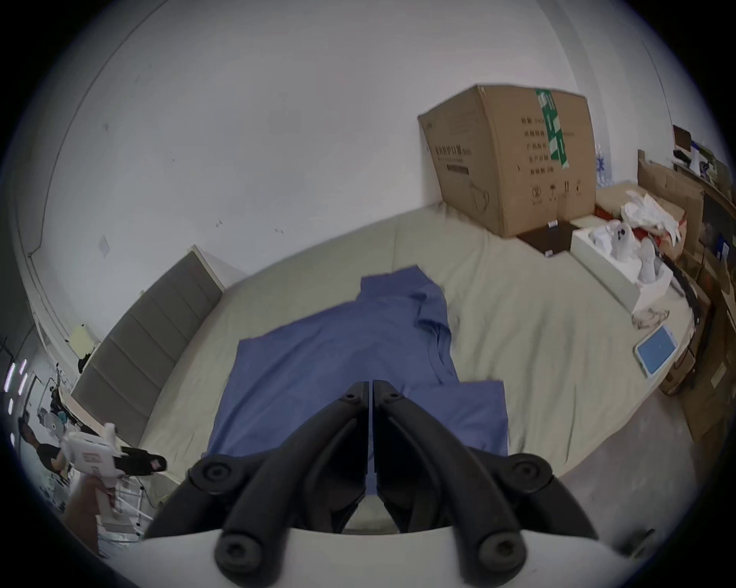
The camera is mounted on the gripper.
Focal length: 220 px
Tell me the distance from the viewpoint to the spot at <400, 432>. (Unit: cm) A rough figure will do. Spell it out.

seven centimetres

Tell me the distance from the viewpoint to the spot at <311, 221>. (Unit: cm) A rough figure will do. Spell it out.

one hundred fourteen centimetres

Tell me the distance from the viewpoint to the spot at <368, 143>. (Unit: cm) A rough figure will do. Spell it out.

ninety-two centimetres

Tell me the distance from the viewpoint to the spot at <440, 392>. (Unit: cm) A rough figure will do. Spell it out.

thirty-three centimetres

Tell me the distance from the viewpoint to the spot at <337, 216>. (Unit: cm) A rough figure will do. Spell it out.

one hundred fourteen centimetres

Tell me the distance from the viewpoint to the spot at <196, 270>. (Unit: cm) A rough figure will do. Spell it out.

one hundred eight centimetres

